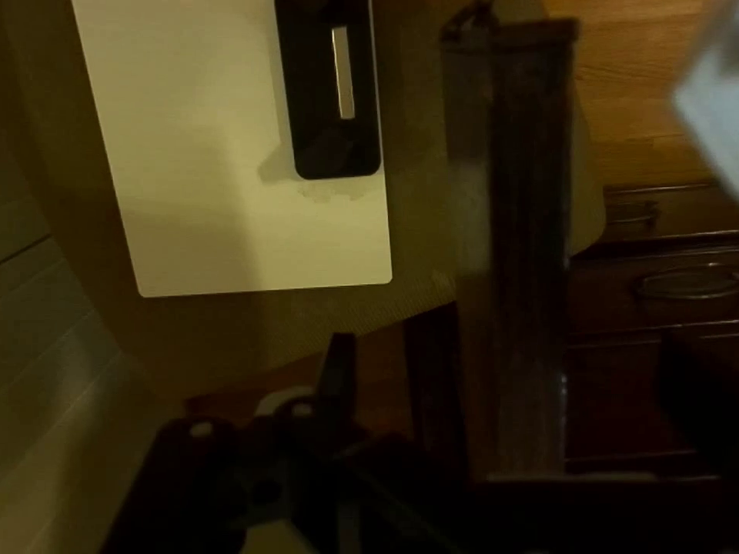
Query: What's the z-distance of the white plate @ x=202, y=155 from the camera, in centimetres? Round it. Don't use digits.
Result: forty-two centimetres
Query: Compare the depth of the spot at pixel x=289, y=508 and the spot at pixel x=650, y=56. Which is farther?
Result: the spot at pixel x=650, y=56
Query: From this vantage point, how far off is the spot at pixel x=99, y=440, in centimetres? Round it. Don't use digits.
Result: seventy-seven centimetres
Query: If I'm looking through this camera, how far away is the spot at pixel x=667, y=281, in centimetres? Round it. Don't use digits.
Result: forty-nine centimetres
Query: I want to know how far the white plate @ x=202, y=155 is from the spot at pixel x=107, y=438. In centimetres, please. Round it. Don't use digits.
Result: fifty-four centimetres
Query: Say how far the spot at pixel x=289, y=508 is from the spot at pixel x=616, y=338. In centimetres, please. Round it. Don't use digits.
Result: thirty-six centimetres
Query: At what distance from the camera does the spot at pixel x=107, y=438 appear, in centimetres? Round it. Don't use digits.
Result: seventy-nine centimetres
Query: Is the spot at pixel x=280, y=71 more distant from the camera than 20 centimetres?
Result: yep
